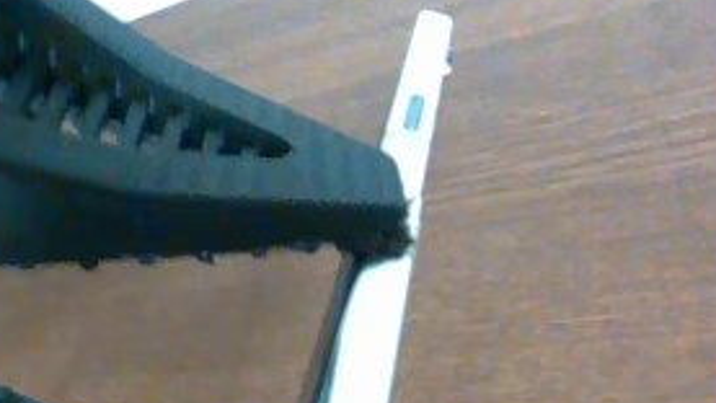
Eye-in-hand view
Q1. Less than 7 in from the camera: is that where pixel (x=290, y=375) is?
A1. no

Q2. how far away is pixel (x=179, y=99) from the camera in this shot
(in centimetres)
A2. approximately 10.0 cm

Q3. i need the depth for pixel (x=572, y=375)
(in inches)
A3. approximately 12.3 in

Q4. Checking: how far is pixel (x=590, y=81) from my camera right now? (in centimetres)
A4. approximately 40.2 cm

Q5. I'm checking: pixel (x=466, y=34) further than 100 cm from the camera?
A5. no

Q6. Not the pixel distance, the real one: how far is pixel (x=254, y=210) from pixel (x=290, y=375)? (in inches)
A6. approximately 11.0 in

